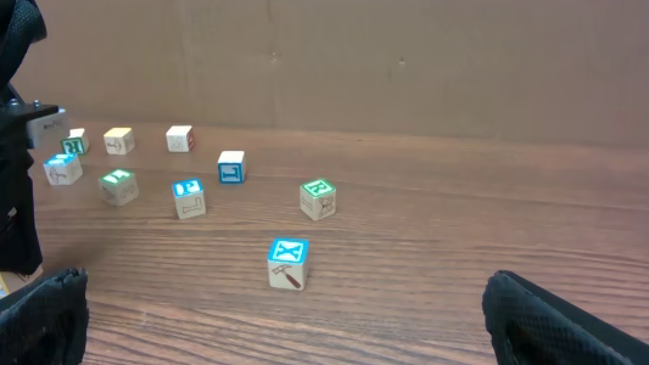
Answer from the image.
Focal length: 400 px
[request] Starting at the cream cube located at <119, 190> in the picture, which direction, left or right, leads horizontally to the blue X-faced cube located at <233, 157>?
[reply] right
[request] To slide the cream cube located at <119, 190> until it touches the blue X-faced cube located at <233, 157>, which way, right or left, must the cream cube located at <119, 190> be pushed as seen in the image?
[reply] right
